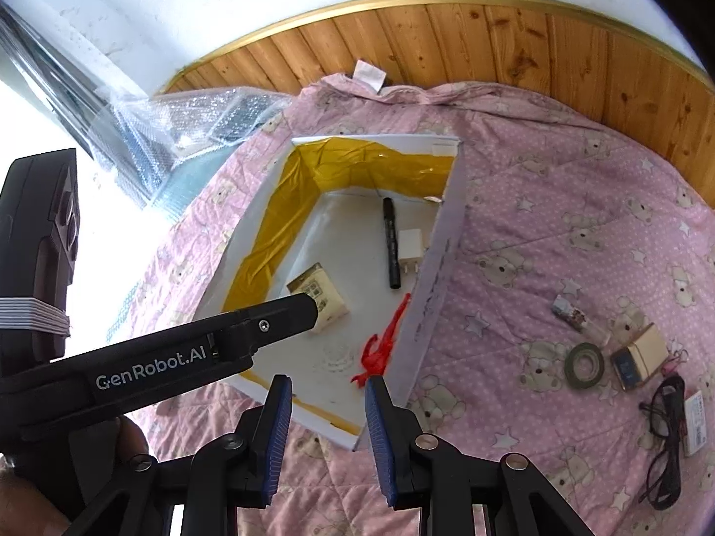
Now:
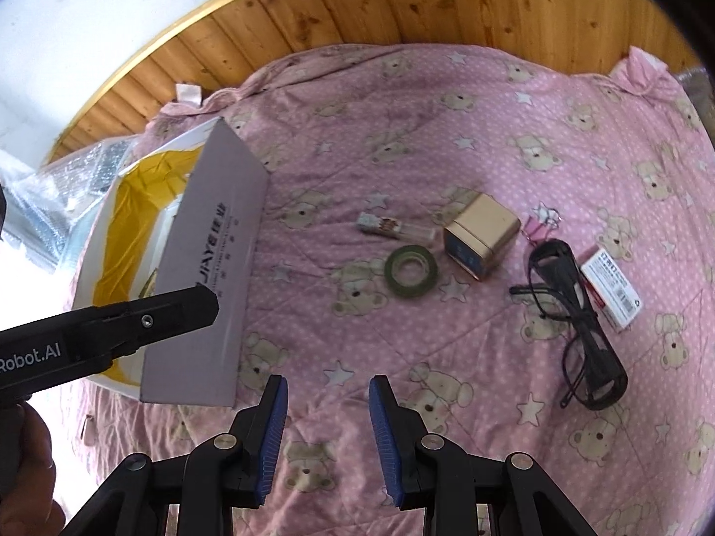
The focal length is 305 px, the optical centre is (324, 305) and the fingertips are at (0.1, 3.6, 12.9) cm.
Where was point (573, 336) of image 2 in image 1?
[661, 451]
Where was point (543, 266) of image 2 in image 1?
[666, 394]
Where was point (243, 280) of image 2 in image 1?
[435, 319]
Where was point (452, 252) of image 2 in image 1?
[617, 361]
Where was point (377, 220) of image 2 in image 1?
[571, 309]
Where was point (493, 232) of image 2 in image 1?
[655, 361]
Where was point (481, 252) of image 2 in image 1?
[643, 375]
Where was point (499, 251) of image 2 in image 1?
[650, 377]
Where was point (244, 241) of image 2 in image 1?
[446, 279]
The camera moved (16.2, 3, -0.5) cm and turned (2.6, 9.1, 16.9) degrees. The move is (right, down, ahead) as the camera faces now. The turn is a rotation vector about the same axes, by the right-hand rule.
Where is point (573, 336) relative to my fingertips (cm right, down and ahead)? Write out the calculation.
Same point in image 1: (661, 451)
Lens distortion: too large to triangulate
Depth ≈ 19.4 cm
Right of the camera ≈ 21.1 cm
Down from the camera ≈ 2.6 cm
From the fingertips = (right, down, depth) - fingertips = (21.1, 2.6, 19.4) - (0.1, 3.6, 12.9) = (21.0, -1.0, 6.5) cm
Would closing now pinch that exact spot? no
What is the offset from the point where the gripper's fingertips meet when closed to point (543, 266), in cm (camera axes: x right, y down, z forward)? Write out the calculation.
Same point in image 1: (666, 394)
Lens distortion: large, but it mostly cancels out here
Corrected for the turn = (666, 394) rotated by (-2.6, -9.1, -16.9) degrees = (585, 312)
Disparity in y = 312 - 266 = 46 px
Pixels from centre = 312 - 305 = 7 px
Depth = (focal length × move down - pixels from centre × move ahead) / disparity = (305 × 3 - 7 × (-0.5)) / 46 = (915 - (-3.5)) / 46 = 918.5 / 46 = 20.0 cm
Right of the camera ≈ 17.8 cm
Down from the camera ≈ -3.2 cm
From the fingertips = (right, down, depth) - fingertips = (17.8, -3.2, 20.0) - (0.1, 3.6, 12.9) = (17.7, -6.8, 7.1) cm
Would closing now pinch that exact spot? no
